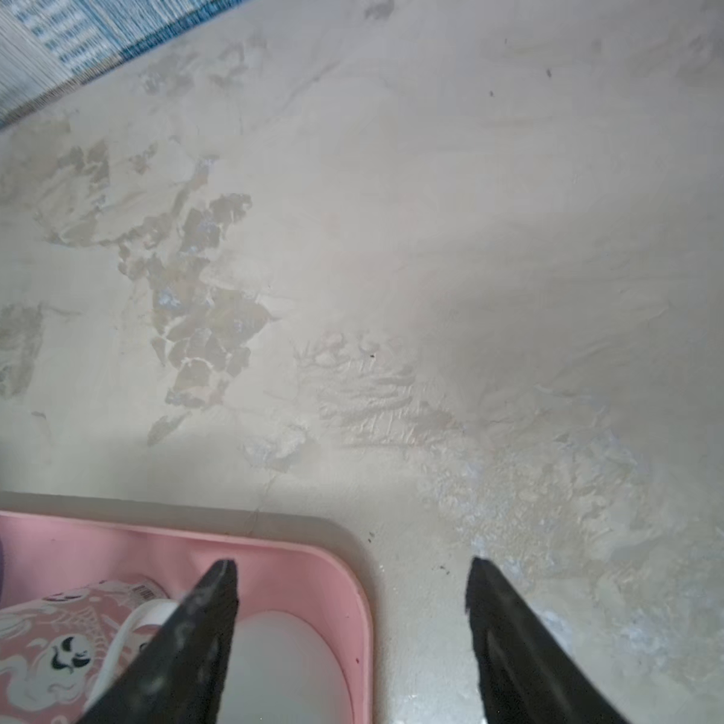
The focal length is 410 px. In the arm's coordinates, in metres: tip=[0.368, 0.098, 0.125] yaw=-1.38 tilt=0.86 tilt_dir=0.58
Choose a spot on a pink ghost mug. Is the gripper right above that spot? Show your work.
Pink ghost mug: at (7, 667)
Going straight down, the gripper lands at: (441, 541)
Gap right in the picture ≈ -0.156 m
Gap up in the picture ≈ -0.041 m
Picture right, in the arm's axes = (cos(yaw), sin(yaw)) = (cos(-1.38), sin(-1.38)) = (0.190, -0.982)
Picture up, in the arm's axes = (-sin(yaw), cos(yaw)) = (0.982, 0.190)
Move = gap right × picture right + gap up × picture up = -0.156 × (0.190, -0.982) + (-0.041) × (0.982, 0.190) = (-0.070, 0.145) m
Goal = tip + move = (0.368, 0.098) + (-0.070, 0.145) = (0.298, 0.243) m
Length of the move = √((-0.070)² + 0.145²) = 0.161 m
Lined up (within 0.02 m)? 0.161 ≥ 0.02, so no
